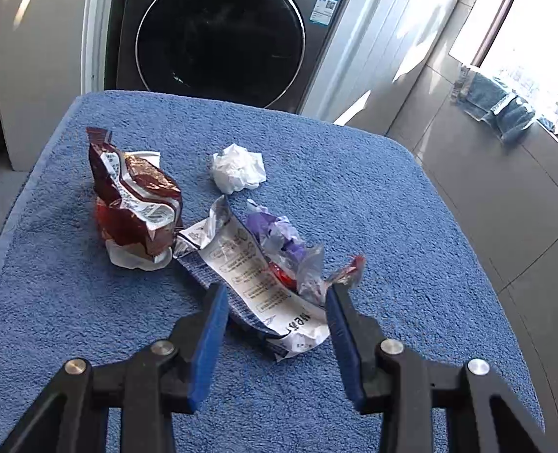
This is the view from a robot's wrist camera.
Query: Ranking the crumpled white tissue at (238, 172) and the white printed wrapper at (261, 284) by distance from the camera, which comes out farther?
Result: crumpled white tissue
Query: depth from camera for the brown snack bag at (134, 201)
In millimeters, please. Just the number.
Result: 194
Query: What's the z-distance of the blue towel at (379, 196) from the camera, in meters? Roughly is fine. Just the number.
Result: 0.40
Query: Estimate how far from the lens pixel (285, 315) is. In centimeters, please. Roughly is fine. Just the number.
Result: 22
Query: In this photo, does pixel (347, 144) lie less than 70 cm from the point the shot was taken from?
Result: Yep.
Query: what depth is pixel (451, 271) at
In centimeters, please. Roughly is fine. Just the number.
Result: 35
